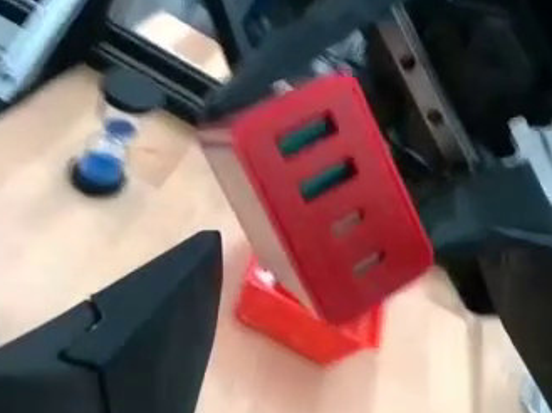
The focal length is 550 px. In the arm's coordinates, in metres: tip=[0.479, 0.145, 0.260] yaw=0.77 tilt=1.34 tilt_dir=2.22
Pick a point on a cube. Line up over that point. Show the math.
Cube: at (329, 205)
Going straight down, the gripper lands at: (363, 255)
Error right in the picture ≈ -0.011 m
Error up in the picture ≈ 0.000 m
Picture right, in the arm's axes = (cos(yaw), sin(yaw)) = (cos(0.77), sin(0.77)) = (0.718, 0.696)
Picture up, in the arm's axes = (-sin(yaw), cos(yaw)) = (-0.696, 0.718)
Move = error right * picture right + error up * picture up = -0.011 * (0.718, 0.696) + 0.000 * (-0.696, 0.718) = (-0.008, -0.008) m
Target = tip + move = (0.479, 0.145) + (-0.008, -0.008) = (0.471, 0.137) m
Distance to move = sqrt((-0.008)^2 + (-0.008)^2) = 0.011 m
Lined up before the move (within 0.02 m)? 0.011 < 0.02, so yes
